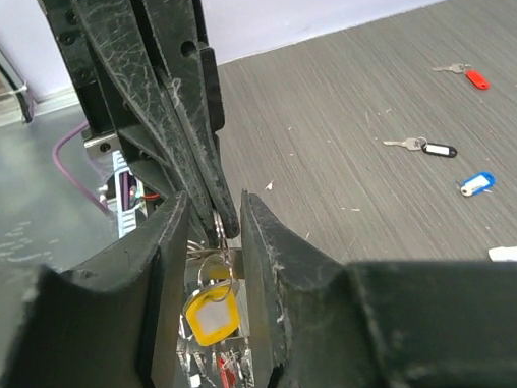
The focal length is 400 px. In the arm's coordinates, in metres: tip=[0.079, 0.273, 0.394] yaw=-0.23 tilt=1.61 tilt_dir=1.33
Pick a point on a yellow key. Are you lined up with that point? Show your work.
Yellow key: at (212, 318)
Spot straight below the gripper: (220, 224)
Error right in the picture ~ -0.010 m
Error up in the picture ~ -0.025 m
Picture right, in the arm's axes = (cos(yaw), sin(yaw)) = (cos(-0.23), sin(-0.23)) = (0.974, -0.228)
Picture up, in the arm's axes = (-sin(yaw), cos(yaw)) = (0.228, 0.974)
Move = error right * picture right + error up * picture up = -0.010 * (0.974, -0.228) + (-0.025) * (0.228, 0.974) = (-0.015, -0.022) m
New position = tip + move = (0.079, 0.273) + (-0.015, -0.022) = (0.064, 0.251) m
Distance to move = sqrt((-0.015)**2 + (-0.022)**2) = 0.027 m
Lined up (within 0.02 m)? 0.027 >= 0.02, so no
